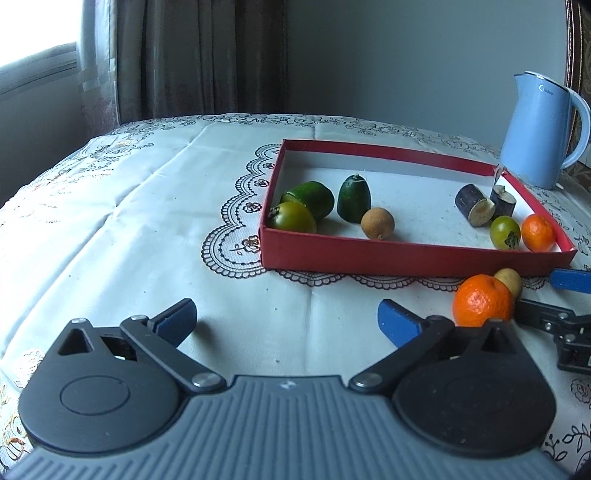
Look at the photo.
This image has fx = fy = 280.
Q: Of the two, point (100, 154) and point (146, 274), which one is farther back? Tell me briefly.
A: It would be point (100, 154).
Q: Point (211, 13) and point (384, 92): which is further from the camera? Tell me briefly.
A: Probably point (384, 92).
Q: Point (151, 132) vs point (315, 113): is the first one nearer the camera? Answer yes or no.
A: yes
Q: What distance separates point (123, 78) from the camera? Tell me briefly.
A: Estimated at 538 mm.
